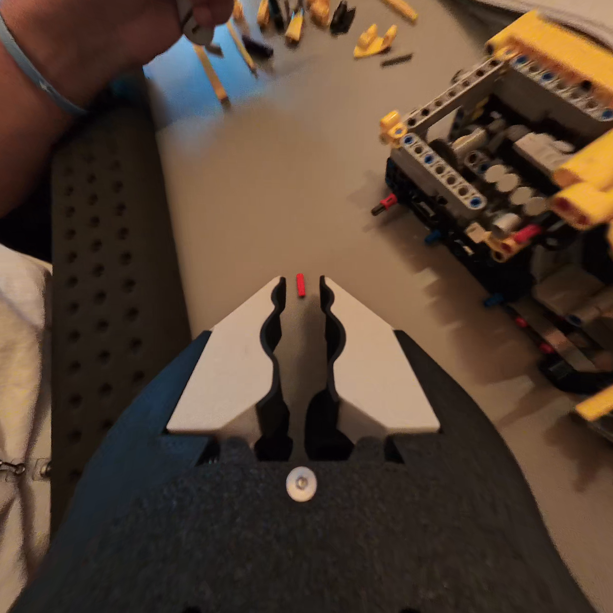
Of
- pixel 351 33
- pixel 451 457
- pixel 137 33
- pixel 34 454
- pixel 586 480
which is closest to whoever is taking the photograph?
pixel 451 457

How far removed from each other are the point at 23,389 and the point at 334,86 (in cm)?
31.0

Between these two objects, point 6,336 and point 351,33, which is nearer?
point 6,336

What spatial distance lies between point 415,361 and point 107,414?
0.177 m

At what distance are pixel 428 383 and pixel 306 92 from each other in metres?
0.242

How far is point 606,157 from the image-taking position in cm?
8.6

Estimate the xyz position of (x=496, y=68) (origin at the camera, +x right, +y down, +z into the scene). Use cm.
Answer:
(9.6, -12.0, 12.9)

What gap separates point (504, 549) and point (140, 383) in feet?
0.572

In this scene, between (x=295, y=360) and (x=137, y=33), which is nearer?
(x=295, y=360)

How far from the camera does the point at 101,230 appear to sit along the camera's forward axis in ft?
0.632

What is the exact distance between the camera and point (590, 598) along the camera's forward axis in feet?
0.351

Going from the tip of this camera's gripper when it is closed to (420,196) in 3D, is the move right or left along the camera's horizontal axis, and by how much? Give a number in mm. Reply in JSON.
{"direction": "right", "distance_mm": 67}

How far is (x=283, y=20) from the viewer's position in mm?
231

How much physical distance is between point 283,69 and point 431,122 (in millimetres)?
163

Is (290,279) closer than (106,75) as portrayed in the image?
Yes

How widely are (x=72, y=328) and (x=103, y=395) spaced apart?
0.184 ft

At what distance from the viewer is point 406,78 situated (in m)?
0.192

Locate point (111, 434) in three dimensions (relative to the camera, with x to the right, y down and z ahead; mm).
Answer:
(-47, 31, 62)

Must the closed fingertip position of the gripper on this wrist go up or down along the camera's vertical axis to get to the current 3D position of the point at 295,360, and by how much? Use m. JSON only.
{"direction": "down", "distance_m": 0.048}

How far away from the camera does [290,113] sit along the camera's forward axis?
0.209 metres

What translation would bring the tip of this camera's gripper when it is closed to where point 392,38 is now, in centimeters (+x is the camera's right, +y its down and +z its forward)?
(6.6, -18.7, 4.2)

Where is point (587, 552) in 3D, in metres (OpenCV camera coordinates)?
(0.121, 0.106, 0.111)

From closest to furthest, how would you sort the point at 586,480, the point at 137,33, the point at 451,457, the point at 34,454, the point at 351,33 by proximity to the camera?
the point at 451,457 < the point at 586,480 < the point at 34,454 < the point at 137,33 < the point at 351,33

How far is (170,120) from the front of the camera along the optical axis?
239mm

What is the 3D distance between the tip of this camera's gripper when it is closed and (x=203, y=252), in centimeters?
9.2

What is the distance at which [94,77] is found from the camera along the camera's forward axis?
0.206m

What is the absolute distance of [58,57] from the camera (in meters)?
0.188
